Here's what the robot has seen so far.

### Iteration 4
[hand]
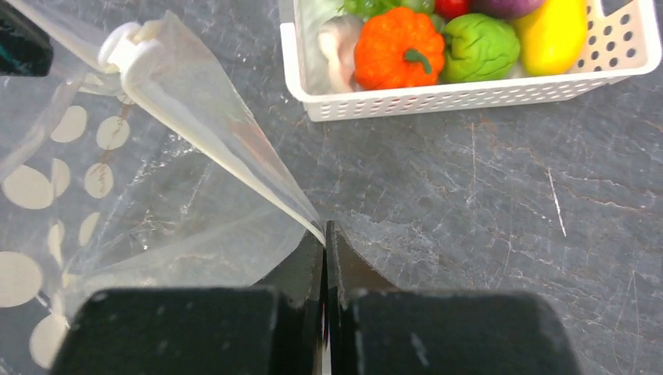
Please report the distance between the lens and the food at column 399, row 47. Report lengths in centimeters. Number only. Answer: 27.8
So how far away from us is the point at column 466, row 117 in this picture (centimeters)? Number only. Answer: 34.0
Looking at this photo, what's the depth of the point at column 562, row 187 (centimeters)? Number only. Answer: 33.6

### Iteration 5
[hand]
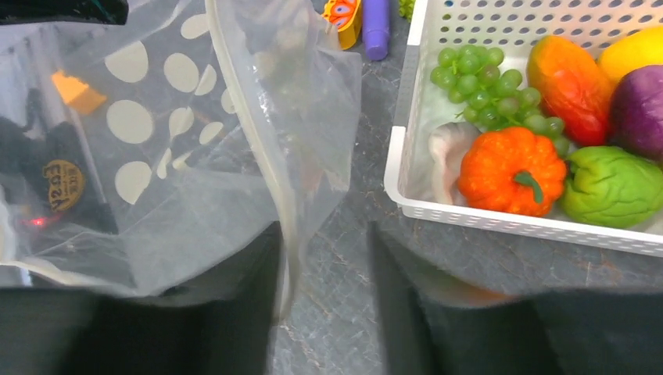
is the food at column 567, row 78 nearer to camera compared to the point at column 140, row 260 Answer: Yep.

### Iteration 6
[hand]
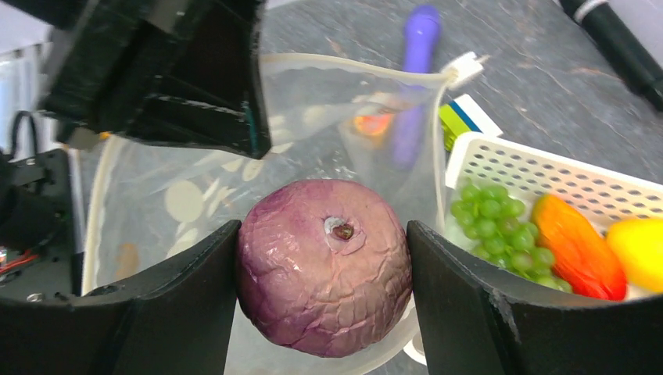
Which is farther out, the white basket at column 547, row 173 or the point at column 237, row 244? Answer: white basket at column 547, row 173
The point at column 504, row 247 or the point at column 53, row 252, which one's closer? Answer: point at column 504, row 247
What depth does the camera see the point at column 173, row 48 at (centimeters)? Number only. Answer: 10.5
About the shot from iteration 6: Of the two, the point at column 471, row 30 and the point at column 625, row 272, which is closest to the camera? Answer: point at column 625, row 272

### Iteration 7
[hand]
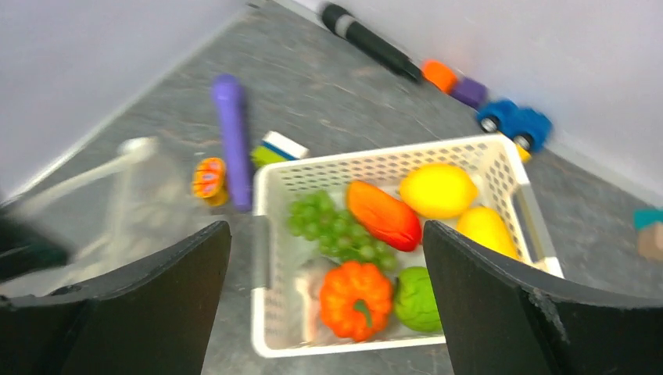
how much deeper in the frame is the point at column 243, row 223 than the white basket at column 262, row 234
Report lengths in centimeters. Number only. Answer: 10.0
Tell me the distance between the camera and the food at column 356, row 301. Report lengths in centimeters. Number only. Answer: 34.4
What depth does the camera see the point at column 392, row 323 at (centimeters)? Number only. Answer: 36.8
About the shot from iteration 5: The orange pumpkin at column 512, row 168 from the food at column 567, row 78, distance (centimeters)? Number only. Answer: 10.4

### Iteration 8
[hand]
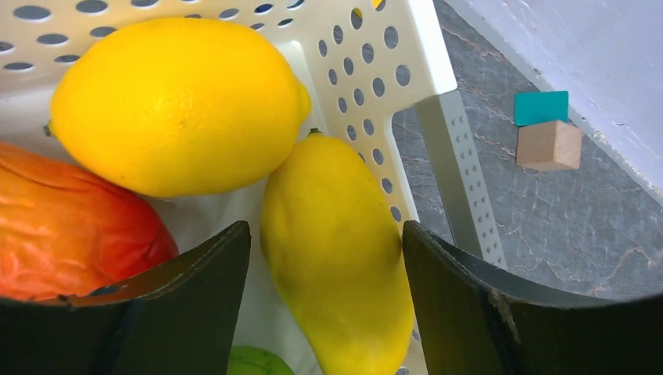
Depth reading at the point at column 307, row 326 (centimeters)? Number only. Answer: 13.6
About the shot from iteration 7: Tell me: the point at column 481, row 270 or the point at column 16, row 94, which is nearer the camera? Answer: point at column 481, row 270
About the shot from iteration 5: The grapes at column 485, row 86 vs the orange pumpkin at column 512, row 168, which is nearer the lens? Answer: orange pumpkin
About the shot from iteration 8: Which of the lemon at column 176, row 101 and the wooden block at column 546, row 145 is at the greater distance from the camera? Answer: wooden block
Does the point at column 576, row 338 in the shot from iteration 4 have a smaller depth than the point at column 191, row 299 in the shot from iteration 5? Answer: Nope.
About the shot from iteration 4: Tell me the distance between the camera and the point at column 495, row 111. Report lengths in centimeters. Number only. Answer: 34.1
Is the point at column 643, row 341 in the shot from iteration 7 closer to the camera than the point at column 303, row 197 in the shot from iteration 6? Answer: Yep.
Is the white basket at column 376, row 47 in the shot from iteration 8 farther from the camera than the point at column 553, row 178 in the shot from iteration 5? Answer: Nope.
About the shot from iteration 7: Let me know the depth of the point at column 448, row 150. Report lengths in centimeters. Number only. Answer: 39.1
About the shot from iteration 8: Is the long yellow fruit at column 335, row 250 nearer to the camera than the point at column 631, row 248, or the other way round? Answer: long yellow fruit at column 335, row 250
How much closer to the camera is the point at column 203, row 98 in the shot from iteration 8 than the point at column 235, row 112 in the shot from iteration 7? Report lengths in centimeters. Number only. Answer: 41.0
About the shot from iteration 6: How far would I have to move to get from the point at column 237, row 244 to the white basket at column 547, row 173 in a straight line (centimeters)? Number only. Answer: 31.3
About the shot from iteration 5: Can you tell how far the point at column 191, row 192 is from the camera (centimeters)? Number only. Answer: 39.2
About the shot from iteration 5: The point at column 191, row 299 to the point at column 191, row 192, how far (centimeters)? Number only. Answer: 35.5
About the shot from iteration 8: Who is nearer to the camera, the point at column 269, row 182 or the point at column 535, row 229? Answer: point at column 269, row 182
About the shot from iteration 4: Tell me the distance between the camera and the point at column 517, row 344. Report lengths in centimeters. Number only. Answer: 3.0
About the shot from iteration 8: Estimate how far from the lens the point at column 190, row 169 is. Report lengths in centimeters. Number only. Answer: 10.9
